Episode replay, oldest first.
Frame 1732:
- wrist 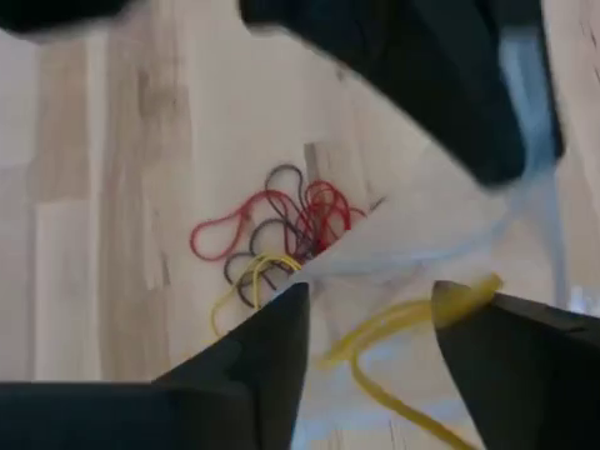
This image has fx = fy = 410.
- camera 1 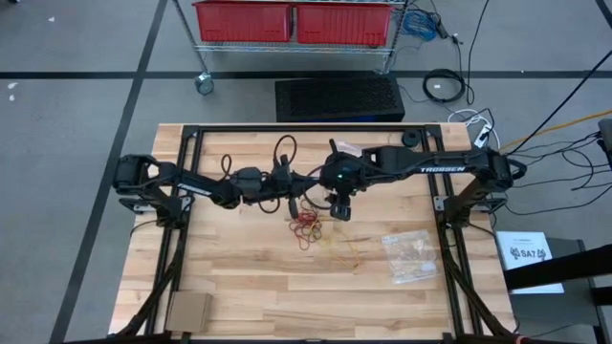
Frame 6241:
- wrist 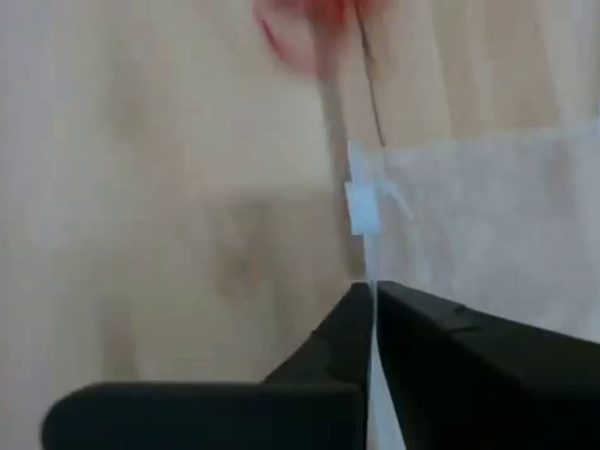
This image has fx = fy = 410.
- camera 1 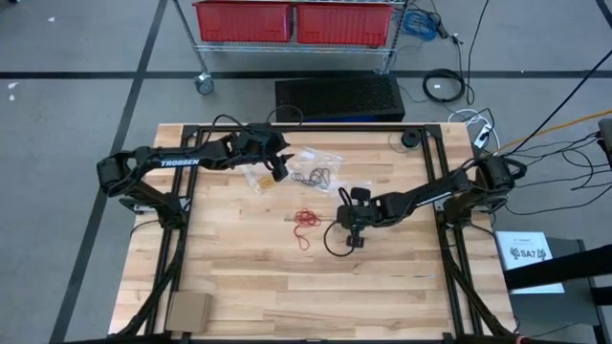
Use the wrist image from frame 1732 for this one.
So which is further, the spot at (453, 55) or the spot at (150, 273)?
The spot at (150, 273)
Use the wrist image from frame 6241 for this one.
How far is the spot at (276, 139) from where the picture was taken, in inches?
Roughly 5.0 inches
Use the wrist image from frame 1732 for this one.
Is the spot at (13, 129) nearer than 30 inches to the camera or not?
Yep
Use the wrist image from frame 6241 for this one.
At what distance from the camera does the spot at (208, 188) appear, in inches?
Roughly 4.9 inches
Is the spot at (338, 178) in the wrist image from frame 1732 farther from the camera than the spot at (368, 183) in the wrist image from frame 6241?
Yep
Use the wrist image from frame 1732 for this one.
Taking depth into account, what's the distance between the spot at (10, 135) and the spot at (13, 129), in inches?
Roughly 0.2 inches
